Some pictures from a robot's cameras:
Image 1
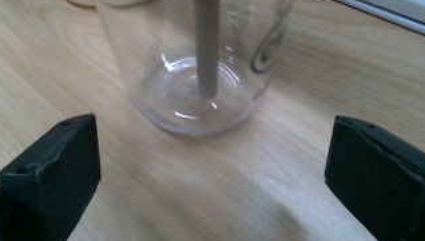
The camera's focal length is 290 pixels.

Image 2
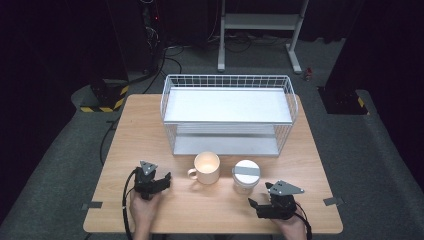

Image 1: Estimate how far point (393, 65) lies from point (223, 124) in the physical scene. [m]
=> Measured point to point, point (223, 124) and point (393, 65) are 0.102 metres apart.
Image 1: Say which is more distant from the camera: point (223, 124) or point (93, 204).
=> Ranking point (223, 124) and point (93, 204) by depth, the farther comes out as point (223, 124).
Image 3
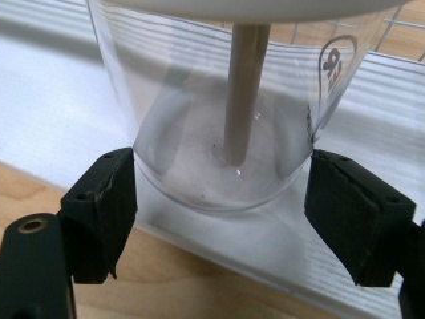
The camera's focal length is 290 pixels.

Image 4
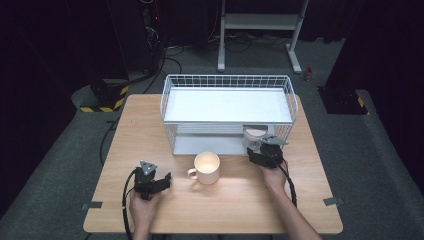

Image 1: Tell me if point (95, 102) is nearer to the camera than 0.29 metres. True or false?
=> True.
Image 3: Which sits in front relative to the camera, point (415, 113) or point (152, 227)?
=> Out of point (415, 113) and point (152, 227), closest to the camera is point (152, 227).
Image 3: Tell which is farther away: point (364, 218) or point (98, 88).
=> From the camera's viewpoint, the farther of point (364, 218) and point (98, 88) is point (98, 88).
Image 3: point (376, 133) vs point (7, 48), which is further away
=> From the camera's viewpoint, the farther of point (376, 133) and point (7, 48) is point (7, 48).
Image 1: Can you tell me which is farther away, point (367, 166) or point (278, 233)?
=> Between point (367, 166) and point (278, 233), the object deeper in the scene is point (278, 233).
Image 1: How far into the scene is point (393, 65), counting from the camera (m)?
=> In camera coordinates, point (393, 65) has a depth of 0.168 metres.
